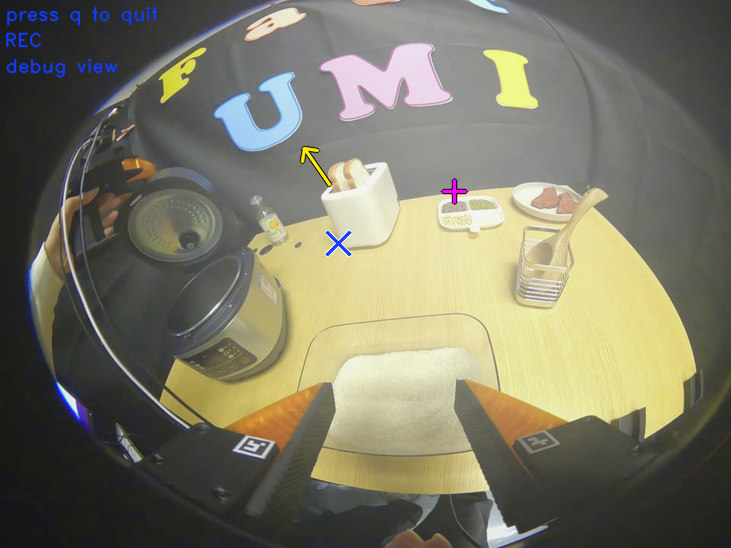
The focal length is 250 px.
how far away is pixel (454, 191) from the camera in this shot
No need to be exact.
781 mm
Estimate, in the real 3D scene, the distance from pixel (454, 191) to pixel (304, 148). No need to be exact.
555 mm
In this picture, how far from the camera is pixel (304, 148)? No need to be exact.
720 mm
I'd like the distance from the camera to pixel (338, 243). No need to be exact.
648 mm
